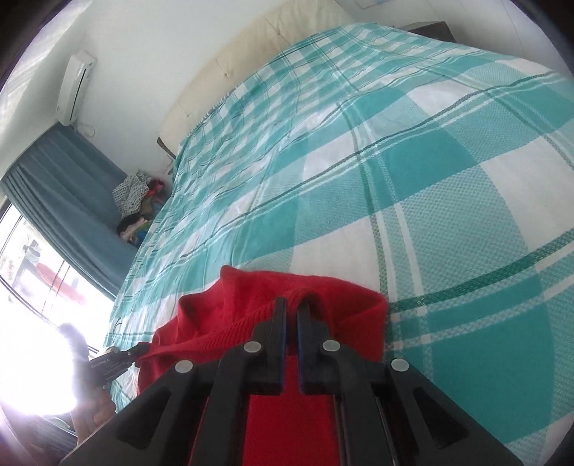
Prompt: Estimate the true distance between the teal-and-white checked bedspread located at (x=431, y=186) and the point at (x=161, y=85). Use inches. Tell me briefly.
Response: About 75.7 in.

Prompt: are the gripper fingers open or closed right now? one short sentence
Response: The gripper is nearly closed, with its fingertips together at the red cloth.

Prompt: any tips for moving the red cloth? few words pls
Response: lift slowly, avoid dragging the bedding

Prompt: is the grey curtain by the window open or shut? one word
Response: open

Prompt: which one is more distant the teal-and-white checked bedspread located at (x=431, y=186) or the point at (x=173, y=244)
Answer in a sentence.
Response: The point at (x=173, y=244) sits farther back.

